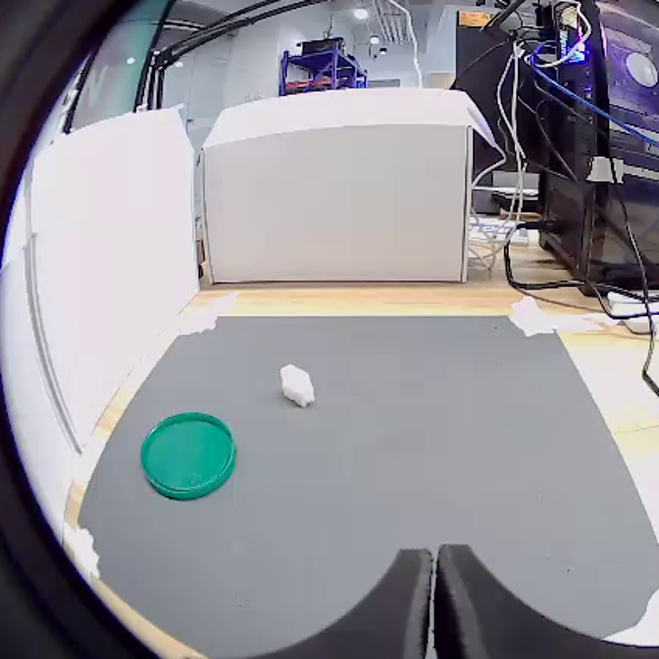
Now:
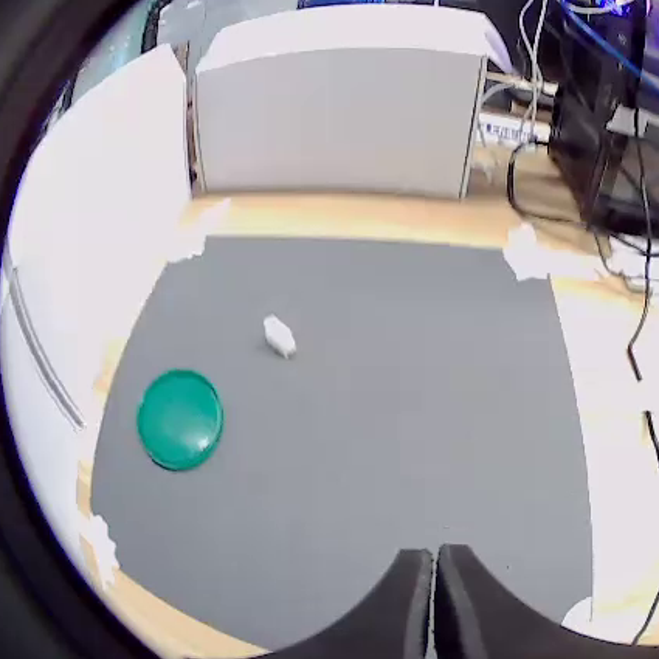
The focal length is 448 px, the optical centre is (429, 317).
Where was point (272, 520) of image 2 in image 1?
[287, 547]
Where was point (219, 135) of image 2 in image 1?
[226, 222]
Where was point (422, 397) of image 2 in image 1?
[448, 430]
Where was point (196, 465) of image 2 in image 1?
[204, 495]
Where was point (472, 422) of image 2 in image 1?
[502, 446]
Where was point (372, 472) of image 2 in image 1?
[402, 496]
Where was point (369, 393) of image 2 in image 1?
[393, 430]
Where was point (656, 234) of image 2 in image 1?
[651, 286]
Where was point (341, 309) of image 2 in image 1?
[358, 367]
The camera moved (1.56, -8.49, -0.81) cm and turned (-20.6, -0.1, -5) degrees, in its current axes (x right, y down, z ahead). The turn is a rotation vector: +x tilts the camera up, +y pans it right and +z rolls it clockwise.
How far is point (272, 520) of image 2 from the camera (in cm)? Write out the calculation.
In image 1: (287, 547)
Lens distortion: too large to triangulate
Depth ≈ 22.7 cm
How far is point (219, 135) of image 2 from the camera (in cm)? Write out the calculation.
In image 1: (226, 222)
Lens distortion: too large to triangulate
Depth ≈ 41.5 cm
